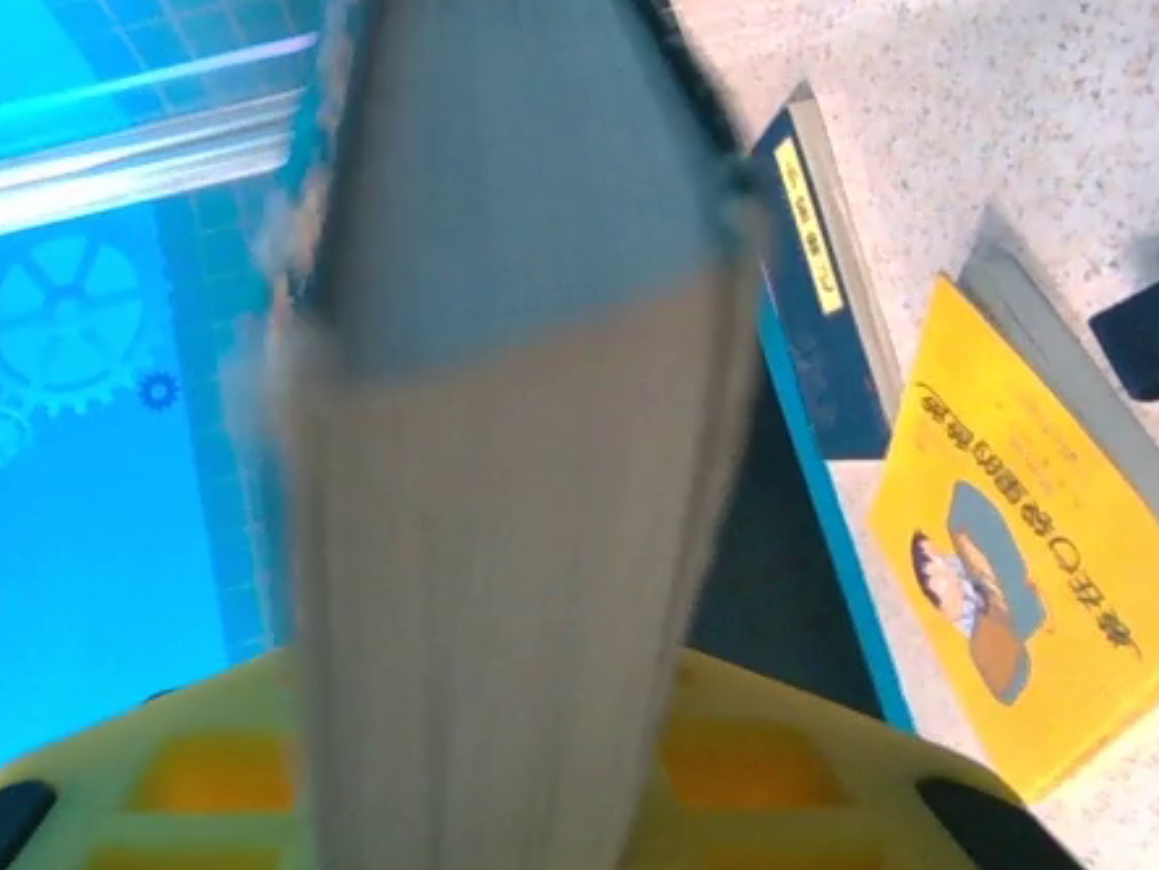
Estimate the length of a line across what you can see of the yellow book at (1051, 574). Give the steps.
Physical size ≈ 14.6 cm
Endpoints: (909, 387), (1151, 705)
Apparent size = √((1151 - 909)² + (705 - 387)²) = 400 px
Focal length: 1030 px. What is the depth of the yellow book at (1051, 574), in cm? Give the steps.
Distance = focal length · physical size / apparent size = 1030 · 14.6 / 400 = 37.6 cm
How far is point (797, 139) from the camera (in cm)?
53.0
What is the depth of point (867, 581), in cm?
60.6
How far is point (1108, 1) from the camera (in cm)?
29.6
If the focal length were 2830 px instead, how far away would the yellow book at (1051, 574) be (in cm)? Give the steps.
Distance = focal length · physical size / apparent size = 2830 · 14.6 / 400 = 103.3 cm
